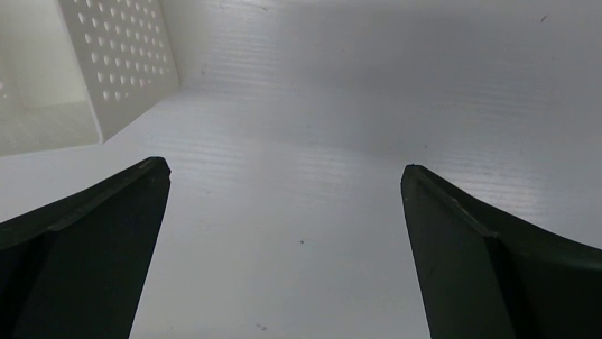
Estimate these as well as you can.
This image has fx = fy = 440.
Query: If the image were mistakenly rotated 180 degrees, which side of centre would the white perforated tray at pixel (57,55) land on, right or left?
[A] left [B] right
Result: B
Query: If x were measured rightward from the left edge, which of the white perforated tray at pixel (57,55) and the image centre would have the higher x, the object or the centre?
[A] the centre [B] the object
Result: A
